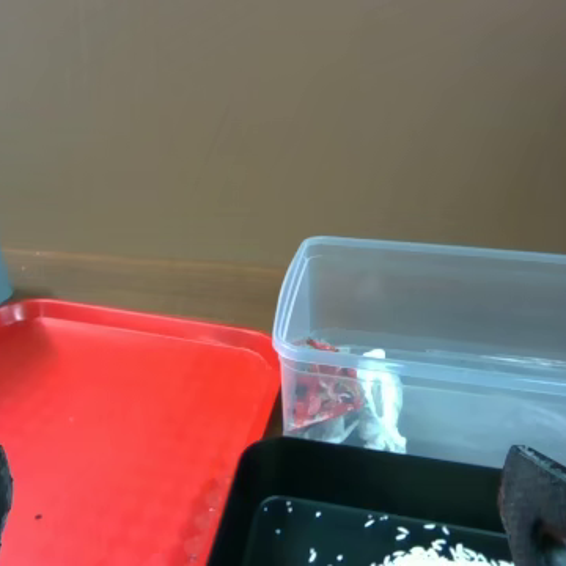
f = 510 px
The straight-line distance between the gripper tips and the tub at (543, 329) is forty-one centimetres.
